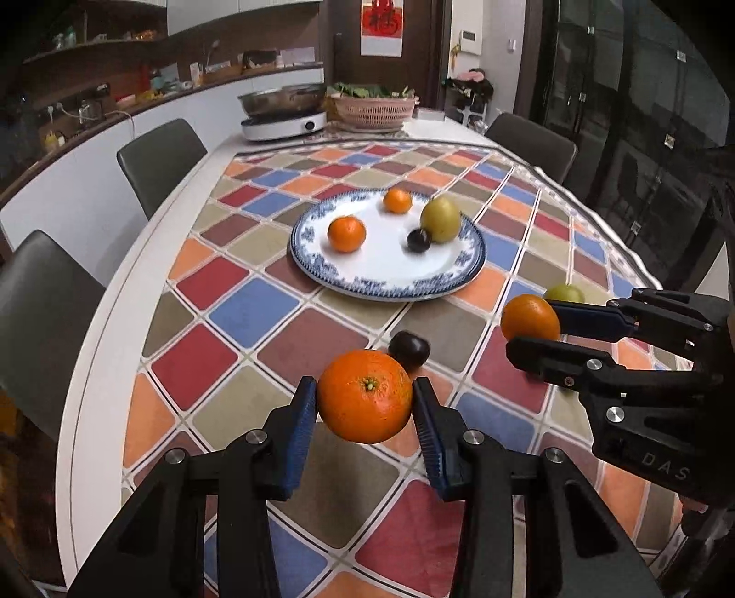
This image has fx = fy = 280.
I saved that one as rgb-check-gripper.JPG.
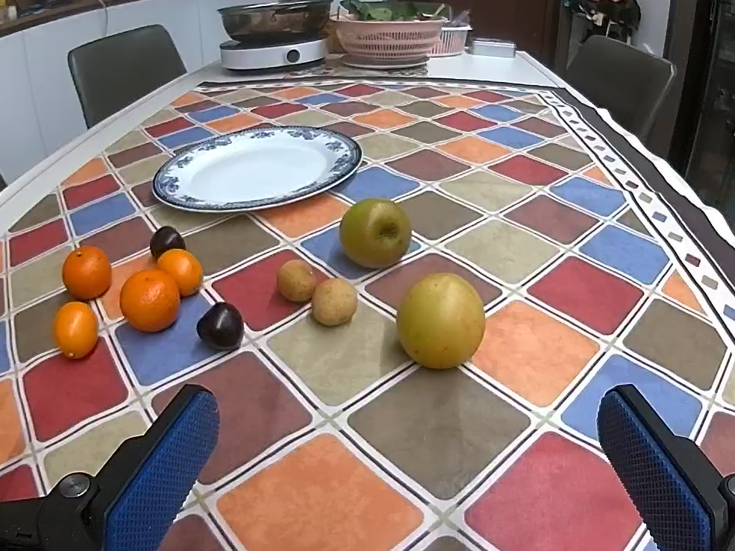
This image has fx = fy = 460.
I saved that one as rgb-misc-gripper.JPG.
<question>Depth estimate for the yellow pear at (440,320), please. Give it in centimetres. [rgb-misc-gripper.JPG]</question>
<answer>22 cm</answer>
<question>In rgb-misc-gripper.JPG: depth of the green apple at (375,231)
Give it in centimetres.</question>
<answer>30 cm</answer>
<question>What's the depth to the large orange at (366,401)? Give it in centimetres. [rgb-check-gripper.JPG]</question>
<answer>10 cm</answer>
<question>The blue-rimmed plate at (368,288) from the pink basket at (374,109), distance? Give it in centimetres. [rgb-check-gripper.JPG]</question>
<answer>59 cm</answer>
